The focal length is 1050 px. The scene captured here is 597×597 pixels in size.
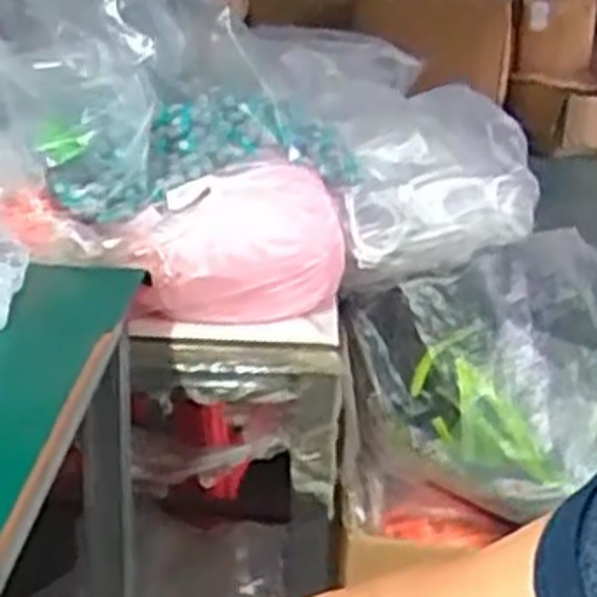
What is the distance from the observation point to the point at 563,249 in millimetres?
1122

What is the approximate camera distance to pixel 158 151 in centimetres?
99.7

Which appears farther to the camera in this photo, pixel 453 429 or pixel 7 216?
pixel 453 429

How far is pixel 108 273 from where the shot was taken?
910 millimetres

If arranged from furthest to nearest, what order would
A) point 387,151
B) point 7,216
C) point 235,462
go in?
point 387,151 > point 235,462 > point 7,216

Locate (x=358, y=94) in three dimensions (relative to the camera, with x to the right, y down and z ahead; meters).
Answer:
(0.072, -0.245, 1.254)

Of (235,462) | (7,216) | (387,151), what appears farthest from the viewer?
(387,151)

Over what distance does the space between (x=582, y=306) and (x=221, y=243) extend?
396 mm

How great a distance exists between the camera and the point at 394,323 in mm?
1054

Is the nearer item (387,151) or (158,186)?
(158,186)

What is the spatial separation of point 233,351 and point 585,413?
350 mm

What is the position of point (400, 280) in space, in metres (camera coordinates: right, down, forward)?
(0.102, -0.019, 1.060)

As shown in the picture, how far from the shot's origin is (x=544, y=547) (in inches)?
13.54

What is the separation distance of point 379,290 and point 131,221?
0.303m

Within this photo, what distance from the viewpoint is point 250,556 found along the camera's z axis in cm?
119.5

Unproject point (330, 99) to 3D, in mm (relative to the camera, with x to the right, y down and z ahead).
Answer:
(37, -228, 1197)

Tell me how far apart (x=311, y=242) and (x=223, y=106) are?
19.2cm

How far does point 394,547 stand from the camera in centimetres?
106.1

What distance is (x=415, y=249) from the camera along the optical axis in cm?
107.4

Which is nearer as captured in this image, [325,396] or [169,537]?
[325,396]

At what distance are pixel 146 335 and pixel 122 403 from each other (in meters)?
0.074

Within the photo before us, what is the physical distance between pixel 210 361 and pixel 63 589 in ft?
2.373

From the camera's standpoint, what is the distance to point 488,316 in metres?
1.045
